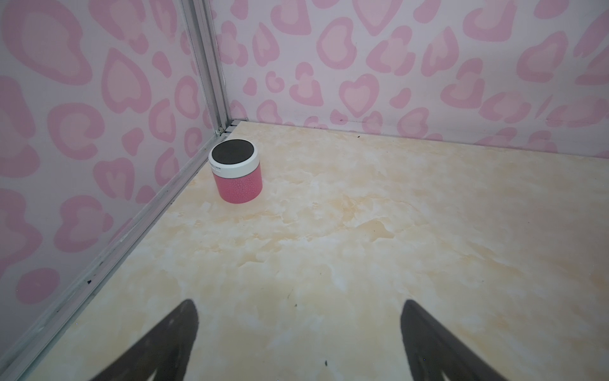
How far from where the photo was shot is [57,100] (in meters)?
0.220

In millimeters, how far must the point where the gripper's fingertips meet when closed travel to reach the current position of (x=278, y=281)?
122

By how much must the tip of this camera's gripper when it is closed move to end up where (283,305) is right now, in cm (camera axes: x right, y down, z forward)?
(-1.1, 4.7, 10.0)

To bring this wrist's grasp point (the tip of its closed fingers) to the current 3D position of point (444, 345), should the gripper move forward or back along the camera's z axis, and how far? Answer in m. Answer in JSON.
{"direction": "back", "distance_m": 0.028}

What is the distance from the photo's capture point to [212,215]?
0.270 m

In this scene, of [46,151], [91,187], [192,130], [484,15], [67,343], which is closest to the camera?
[67,343]

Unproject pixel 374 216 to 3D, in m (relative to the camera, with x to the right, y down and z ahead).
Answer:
(0.098, 0.030, 0.268)

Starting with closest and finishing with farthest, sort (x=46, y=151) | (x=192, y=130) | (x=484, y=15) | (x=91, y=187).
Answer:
1. (x=46, y=151)
2. (x=91, y=187)
3. (x=484, y=15)
4. (x=192, y=130)

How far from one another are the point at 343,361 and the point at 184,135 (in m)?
0.412

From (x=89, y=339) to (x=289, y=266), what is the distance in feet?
0.574

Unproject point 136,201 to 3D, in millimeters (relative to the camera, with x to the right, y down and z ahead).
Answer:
(-244, 16, 326)

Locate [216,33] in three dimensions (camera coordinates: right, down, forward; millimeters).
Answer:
(-150, -275, 398)

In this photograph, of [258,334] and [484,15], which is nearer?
[258,334]

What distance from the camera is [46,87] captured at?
211mm

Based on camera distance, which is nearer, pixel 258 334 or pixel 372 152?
pixel 258 334

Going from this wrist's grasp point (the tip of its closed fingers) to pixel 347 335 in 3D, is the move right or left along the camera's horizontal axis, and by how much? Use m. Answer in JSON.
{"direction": "right", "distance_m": 0.044}

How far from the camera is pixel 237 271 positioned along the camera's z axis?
0.218 metres

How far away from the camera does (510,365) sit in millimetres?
163

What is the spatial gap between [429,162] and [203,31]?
0.443 meters

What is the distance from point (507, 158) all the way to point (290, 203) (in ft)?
1.225

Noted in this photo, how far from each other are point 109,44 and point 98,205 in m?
0.188

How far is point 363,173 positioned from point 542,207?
0.229 meters

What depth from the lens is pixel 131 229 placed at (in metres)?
0.315

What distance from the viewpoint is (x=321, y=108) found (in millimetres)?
440

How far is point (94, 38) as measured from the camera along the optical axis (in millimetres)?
244

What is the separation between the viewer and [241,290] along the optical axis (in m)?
0.204

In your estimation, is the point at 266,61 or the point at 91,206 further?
the point at 266,61
